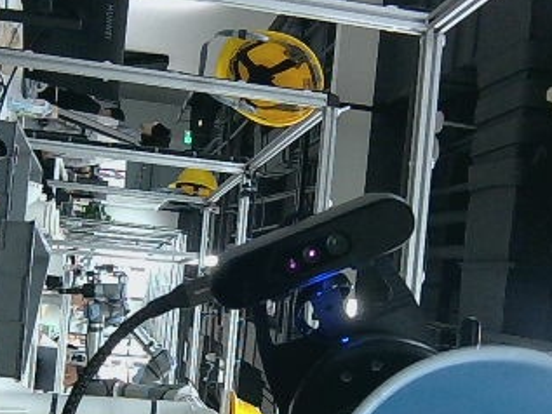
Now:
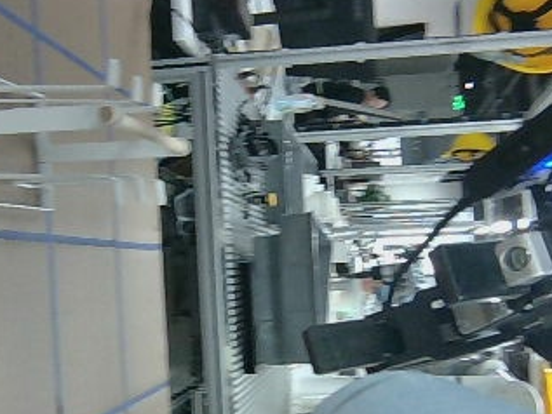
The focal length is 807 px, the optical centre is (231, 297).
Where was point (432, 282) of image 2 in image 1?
moved
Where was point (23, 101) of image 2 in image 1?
out of view
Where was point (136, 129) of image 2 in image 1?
out of view
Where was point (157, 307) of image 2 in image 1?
out of view
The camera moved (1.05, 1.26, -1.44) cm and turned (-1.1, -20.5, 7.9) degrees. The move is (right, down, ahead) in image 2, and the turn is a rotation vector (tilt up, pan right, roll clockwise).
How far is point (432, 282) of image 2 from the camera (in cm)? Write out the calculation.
Same point in image 1: it moved, so can't triangulate
Estimated depth ~ 33.0 cm
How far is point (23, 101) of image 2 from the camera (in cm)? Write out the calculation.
Same point in image 1: out of view, so can't triangulate
Estimated depth ~ 88.0 cm
